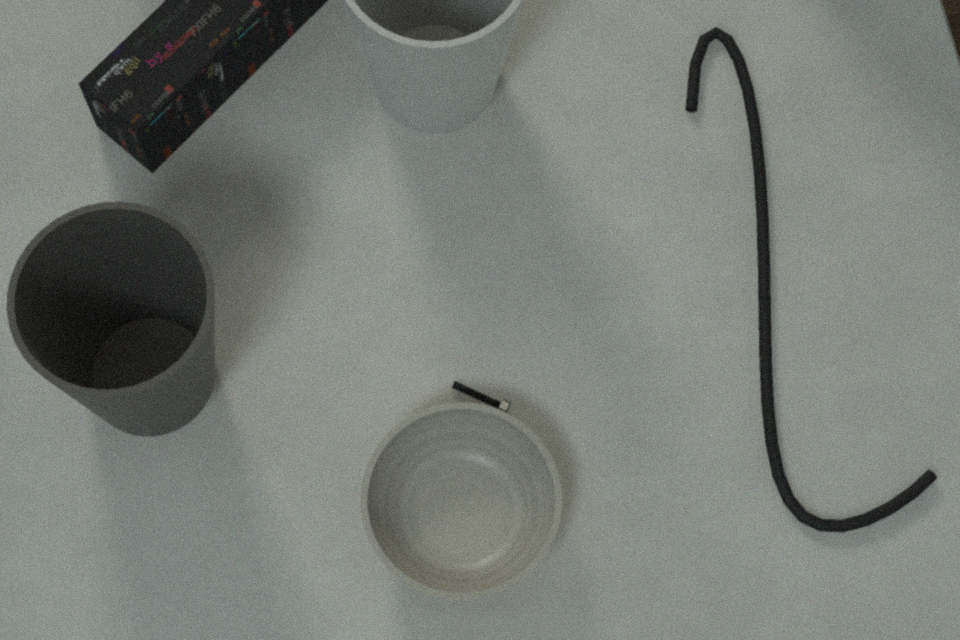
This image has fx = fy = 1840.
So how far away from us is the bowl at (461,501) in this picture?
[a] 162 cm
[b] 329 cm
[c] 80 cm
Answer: c
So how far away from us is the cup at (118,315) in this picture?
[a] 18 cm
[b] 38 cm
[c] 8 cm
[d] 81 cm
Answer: d
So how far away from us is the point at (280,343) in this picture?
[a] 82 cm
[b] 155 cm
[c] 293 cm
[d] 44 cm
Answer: a
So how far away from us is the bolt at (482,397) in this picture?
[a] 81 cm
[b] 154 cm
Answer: a
